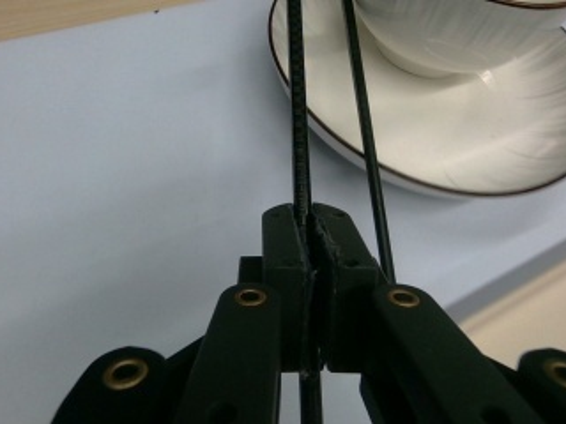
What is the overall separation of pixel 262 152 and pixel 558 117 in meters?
0.166

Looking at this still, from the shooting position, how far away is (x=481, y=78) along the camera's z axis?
23.7 centimetres

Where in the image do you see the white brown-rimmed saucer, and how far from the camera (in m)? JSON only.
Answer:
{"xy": [503, 124], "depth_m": 0.222}

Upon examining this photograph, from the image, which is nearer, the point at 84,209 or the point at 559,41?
the point at 84,209

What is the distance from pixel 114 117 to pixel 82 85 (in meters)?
0.029

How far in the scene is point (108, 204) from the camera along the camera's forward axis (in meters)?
0.175

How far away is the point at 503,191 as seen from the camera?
0.171 m

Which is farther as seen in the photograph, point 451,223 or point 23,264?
point 451,223

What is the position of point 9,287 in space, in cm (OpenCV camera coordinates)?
(-11.3, 3.1, 15.3)

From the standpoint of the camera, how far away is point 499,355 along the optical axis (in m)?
0.168

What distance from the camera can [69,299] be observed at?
6.07 inches

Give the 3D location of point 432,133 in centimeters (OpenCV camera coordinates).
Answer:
(8.2, -4.3, 21.4)

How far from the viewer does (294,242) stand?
86 millimetres

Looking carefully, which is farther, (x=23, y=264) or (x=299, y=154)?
(x=23, y=264)

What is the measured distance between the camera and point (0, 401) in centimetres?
13.5

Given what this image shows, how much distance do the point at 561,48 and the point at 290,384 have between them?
0.245 m

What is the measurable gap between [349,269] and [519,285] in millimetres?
152

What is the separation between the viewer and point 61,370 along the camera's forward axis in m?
0.143
